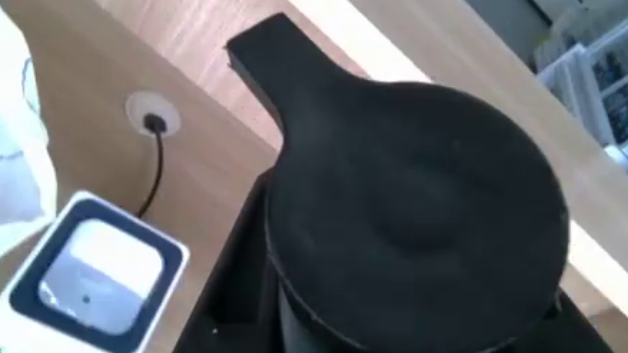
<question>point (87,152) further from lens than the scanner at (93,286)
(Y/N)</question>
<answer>Y</answer>
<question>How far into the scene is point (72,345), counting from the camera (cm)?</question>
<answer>approximately 23.8cm</answer>
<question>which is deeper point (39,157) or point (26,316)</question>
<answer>point (39,157)</answer>
